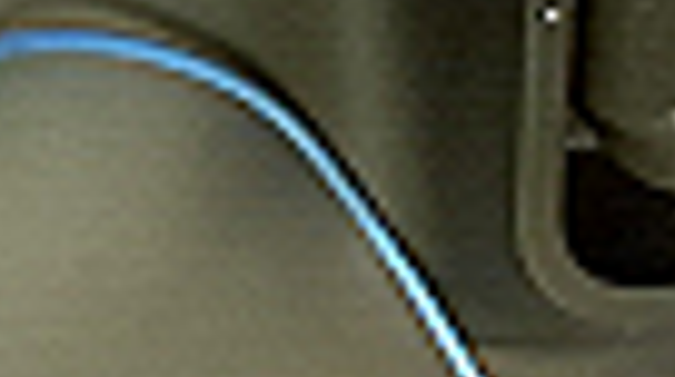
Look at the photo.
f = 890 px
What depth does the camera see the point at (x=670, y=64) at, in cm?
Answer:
14.5
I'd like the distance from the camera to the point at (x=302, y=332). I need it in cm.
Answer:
21.6
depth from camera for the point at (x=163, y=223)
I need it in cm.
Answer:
19.9
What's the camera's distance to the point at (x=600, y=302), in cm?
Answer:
19.9
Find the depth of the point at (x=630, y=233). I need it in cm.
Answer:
21.9
